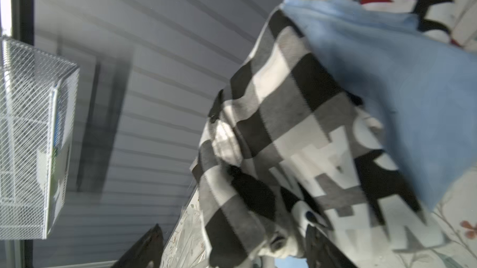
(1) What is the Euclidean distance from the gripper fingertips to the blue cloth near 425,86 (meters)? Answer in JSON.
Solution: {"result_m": 0.132}
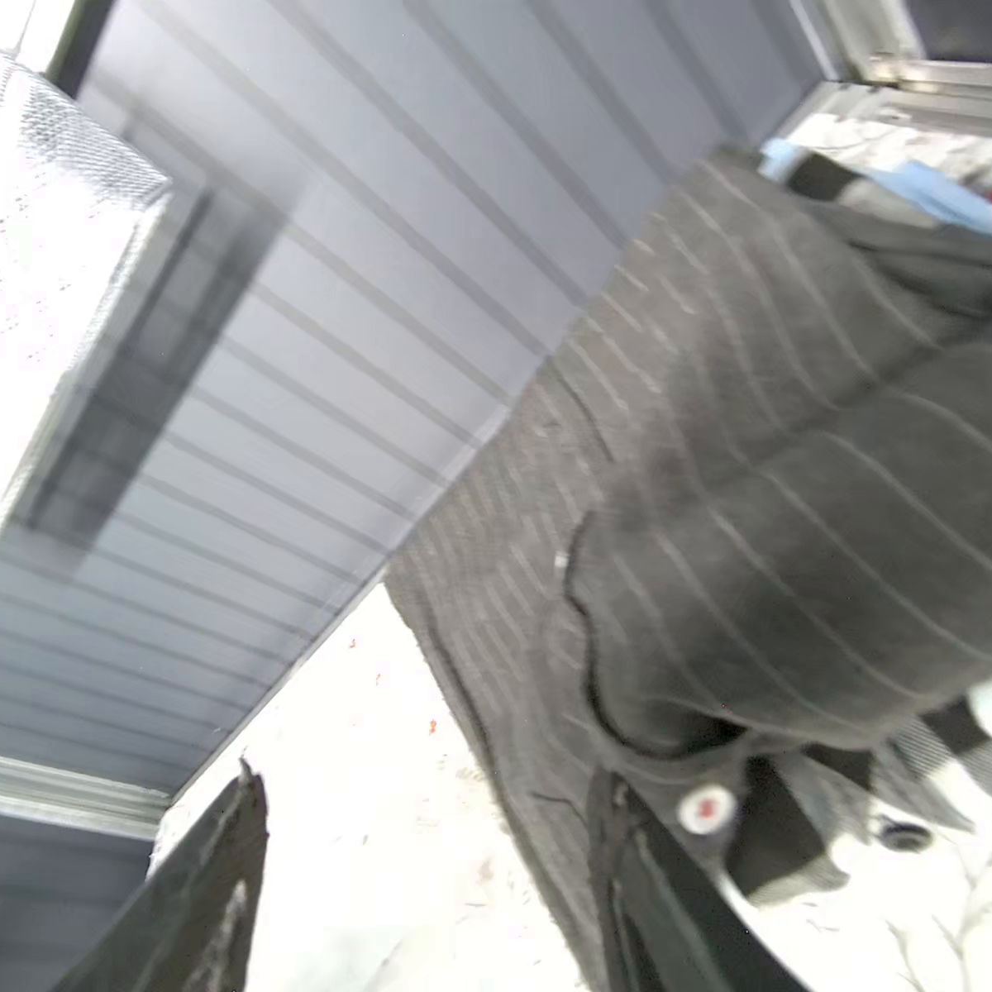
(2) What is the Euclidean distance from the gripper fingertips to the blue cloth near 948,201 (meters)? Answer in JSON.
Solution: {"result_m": 0.255}
